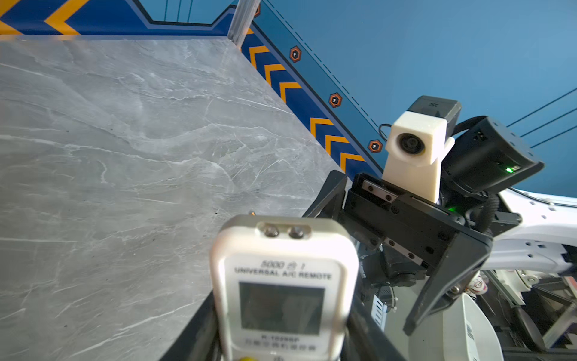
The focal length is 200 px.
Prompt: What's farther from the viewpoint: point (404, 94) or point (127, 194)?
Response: point (404, 94)

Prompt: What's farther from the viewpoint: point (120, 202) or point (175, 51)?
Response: point (175, 51)

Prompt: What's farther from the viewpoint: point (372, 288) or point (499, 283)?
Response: point (499, 283)

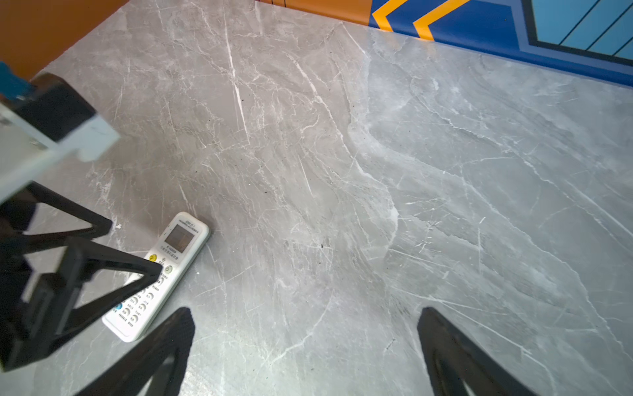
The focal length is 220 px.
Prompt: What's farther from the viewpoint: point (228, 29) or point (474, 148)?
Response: point (228, 29)

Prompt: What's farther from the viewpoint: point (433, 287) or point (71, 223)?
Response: point (71, 223)

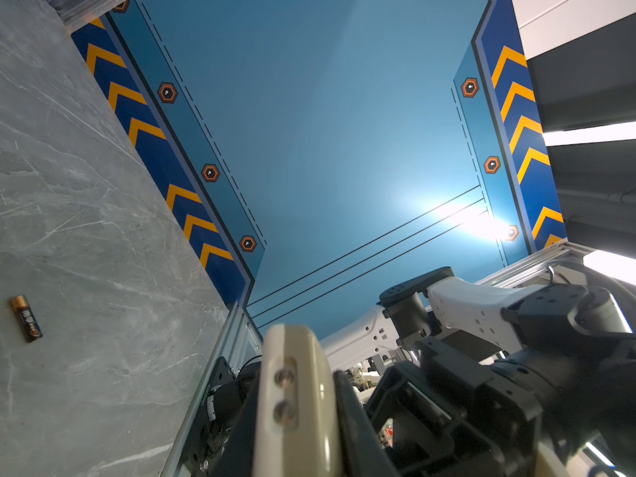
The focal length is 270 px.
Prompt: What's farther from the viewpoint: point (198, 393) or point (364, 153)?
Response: point (364, 153)

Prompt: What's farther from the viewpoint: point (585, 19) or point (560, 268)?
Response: point (585, 19)

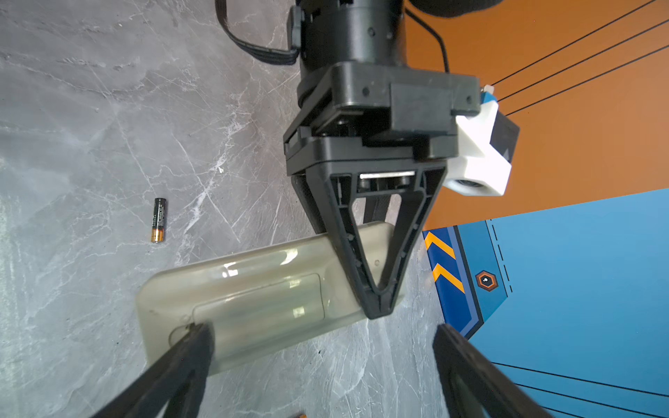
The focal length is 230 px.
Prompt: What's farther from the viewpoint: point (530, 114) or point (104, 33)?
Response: point (530, 114)

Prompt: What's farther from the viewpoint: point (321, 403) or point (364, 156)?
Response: point (321, 403)

